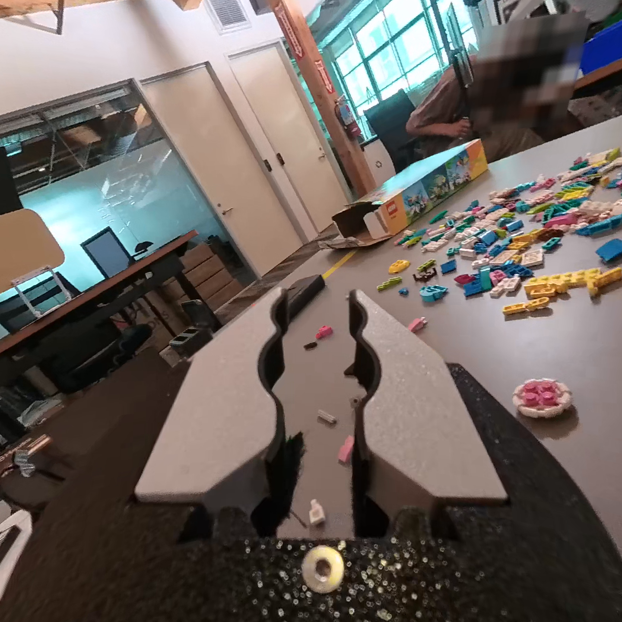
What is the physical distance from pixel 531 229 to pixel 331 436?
0.318 m

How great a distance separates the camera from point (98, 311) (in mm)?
1571

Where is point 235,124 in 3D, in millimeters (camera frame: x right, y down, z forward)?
(-924, -2290, 4467)

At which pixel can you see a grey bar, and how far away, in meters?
(326, 417), 0.270 meters

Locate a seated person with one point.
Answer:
(461,113)

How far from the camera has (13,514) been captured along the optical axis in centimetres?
40.8

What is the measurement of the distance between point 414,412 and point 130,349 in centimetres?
225.6

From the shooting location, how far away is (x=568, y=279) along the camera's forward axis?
26.5 cm

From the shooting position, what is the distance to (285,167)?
485.7 centimetres

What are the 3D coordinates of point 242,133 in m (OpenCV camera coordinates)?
(-0.846, -2.210, 4.524)

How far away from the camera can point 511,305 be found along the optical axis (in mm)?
274

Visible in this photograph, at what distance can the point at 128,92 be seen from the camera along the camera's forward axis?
12.317 ft

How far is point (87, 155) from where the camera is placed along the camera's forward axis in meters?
3.509

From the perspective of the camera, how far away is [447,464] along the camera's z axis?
0.217 feet

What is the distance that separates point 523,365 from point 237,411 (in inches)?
8.32

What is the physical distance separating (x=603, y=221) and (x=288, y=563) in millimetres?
383
